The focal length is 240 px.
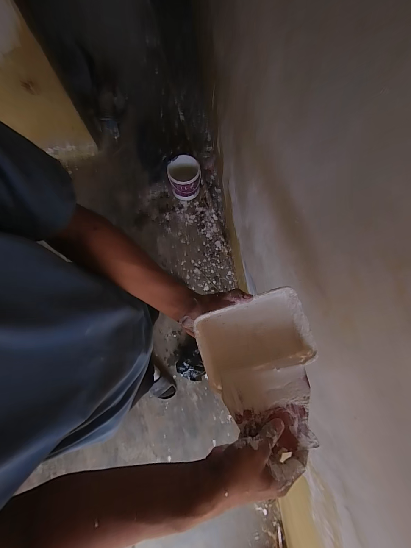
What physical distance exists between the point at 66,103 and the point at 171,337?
126.6 cm

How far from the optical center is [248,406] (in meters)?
0.34

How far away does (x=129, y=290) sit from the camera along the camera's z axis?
389 millimetres

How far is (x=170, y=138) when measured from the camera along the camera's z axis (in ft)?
5.23

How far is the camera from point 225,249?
1.34 m

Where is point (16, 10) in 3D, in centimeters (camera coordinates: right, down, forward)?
(-65.0, -90.7, 82.9)

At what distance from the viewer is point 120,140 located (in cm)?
150.3

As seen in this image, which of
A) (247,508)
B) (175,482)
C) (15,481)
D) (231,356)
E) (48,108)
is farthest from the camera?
(48,108)

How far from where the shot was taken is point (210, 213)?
4.655 ft

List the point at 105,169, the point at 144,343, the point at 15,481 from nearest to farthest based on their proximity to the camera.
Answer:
the point at 15,481
the point at 144,343
the point at 105,169

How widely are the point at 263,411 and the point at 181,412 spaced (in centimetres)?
100.4

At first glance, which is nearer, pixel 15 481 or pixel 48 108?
pixel 15 481

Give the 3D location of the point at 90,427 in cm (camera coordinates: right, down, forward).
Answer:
(-17.9, 23.7, 37.1)

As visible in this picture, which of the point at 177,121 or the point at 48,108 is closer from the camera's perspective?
the point at 48,108

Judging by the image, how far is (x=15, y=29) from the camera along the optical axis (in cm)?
87.5

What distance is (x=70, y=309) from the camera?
0.875 feet

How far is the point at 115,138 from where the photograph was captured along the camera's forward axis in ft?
4.93

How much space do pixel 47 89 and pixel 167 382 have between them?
1464 millimetres

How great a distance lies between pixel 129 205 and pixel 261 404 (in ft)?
4.40

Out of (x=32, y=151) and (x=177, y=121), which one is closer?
(x=32, y=151)

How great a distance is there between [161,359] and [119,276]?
969 millimetres

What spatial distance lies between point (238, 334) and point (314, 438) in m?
0.17

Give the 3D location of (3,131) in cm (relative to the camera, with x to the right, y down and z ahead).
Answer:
(-18.0, -12.7, 21.4)
